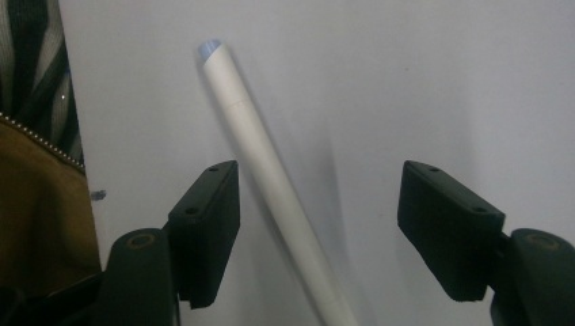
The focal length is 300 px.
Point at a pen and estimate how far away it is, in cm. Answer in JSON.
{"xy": [271, 177], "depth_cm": 12.7}
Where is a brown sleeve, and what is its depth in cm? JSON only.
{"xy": [41, 218], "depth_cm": 18.7}
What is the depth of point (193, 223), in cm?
6.5
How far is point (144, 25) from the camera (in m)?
0.126
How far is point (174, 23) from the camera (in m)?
0.128
